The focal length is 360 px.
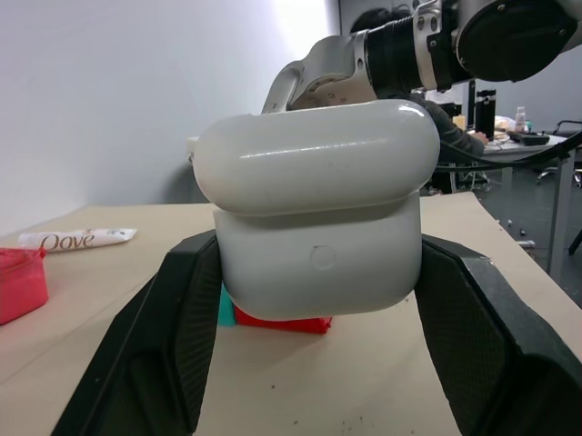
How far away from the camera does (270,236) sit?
0.084m

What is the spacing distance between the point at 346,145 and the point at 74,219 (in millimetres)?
835

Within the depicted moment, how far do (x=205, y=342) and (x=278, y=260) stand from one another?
0.024 metres

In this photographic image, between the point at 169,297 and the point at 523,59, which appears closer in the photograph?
the point at 169,297

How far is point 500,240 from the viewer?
455mm

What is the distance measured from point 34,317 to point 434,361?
1.369 ft

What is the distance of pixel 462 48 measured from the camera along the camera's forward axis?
239 millimetres

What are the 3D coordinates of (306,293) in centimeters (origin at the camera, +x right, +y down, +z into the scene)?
(0.4, 1.7, 8.6)

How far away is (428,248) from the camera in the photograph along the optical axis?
0.087 metres

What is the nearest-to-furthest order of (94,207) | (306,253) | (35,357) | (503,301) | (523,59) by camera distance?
(503,301) < (306,253) < (523,59) < (35,357) < (94,207)

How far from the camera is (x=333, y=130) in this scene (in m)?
0.076

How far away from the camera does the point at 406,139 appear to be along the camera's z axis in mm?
74

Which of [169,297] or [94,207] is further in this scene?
[94,207]

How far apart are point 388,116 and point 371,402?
0.196 meters

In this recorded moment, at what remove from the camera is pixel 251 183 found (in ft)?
0.249

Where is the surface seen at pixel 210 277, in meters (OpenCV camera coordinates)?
(-0.018, 0.013, 0.082)

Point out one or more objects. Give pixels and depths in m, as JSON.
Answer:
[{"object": "case", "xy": [319, 219], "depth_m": 0.083}]

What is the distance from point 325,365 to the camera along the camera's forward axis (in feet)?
0.829
